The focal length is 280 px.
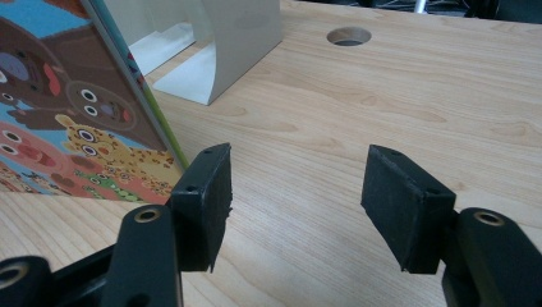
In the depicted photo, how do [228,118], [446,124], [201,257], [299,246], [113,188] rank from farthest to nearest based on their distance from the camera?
1. [228,118]
2. [446,124]
3. [113,188]
4. [299,246]
5. [201,257]

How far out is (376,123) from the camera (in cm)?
21.2

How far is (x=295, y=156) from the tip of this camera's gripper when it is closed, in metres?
0.088

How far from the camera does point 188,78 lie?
0.292 meters

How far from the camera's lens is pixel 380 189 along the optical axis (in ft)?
0.298

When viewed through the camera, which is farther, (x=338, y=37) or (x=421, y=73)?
(x=338, y=37)

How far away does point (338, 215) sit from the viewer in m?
0.163

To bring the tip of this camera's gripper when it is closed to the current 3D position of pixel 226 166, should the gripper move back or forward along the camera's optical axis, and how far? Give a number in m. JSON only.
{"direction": "back", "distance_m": 0.019}

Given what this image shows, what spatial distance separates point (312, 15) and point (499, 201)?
306 mm

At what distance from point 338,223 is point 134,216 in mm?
120

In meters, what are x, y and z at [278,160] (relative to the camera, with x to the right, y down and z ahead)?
(0.005, 0.005, 0.199)

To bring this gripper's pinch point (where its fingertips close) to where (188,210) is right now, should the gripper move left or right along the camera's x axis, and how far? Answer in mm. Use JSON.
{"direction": "left", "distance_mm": 30}

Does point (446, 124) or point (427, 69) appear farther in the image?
point (427, 69)

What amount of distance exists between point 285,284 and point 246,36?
0.220 metres

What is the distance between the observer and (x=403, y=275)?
5.39 inches

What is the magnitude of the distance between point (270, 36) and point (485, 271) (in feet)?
0.963

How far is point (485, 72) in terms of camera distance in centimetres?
23.8

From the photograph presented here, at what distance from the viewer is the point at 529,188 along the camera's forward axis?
160mm

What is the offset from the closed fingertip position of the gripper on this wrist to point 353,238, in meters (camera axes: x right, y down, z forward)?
(0.037, 0.040, 0.040)

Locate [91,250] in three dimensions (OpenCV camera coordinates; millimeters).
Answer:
(-108, 59, 167)

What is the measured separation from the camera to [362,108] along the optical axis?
22.6 centimetres

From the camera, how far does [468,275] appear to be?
6.2 centimetres

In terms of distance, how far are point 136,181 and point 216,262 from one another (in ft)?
0.229

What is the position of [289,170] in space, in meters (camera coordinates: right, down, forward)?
(0.013, 0.012, 0.191)

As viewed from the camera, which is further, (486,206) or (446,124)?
(446,124)

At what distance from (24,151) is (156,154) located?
3.47 inches

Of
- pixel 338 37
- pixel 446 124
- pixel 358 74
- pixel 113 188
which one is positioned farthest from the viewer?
pixel 338 37
